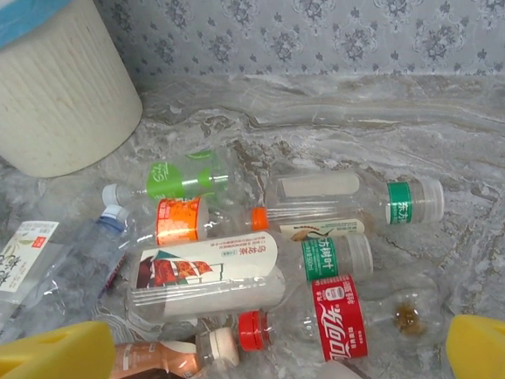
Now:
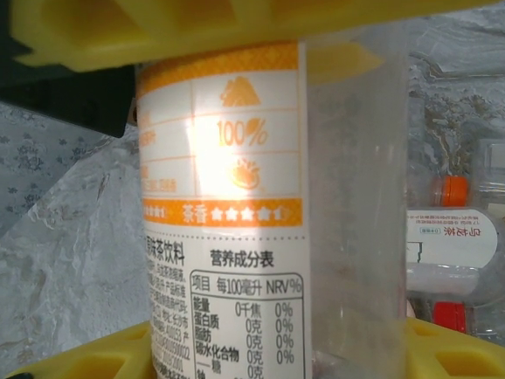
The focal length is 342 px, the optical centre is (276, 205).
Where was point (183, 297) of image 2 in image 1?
out of view
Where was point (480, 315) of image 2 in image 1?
[272, 316]
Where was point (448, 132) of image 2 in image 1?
[263, 171]
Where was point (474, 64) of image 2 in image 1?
[281, 116]
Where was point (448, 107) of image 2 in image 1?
[263, 152]
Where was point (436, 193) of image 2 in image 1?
[247, 223]
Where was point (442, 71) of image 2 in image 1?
[258, 122]
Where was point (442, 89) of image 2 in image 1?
[258, 137]
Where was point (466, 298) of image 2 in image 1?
[262, 304]
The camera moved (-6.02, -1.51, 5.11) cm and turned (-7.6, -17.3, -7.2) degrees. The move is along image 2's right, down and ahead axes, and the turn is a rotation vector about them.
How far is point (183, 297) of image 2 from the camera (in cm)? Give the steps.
In image 1: out of view, so can't triangulate
Estimated depth: about 5.5 cm
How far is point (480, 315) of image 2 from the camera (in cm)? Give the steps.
In image 1: (272, 316)
Lens distortion: small
With the camera's turn undone = (272, 316) rotated by (7.6, 17.3, 7.2) degrees = (365, 276)
Parallax in x = 365 - 480 = -115 px
Pixels from centre = 365 - 276 = 89 px
Depth = (focal length * move right - pixels from centre * move ahead) / parallax = (342 * (-6.02) - 89 * 5.11) / (-115) = (-2058.84 - 454.79) / (-115) = -2513.63 / (-115) = 21.9 cm
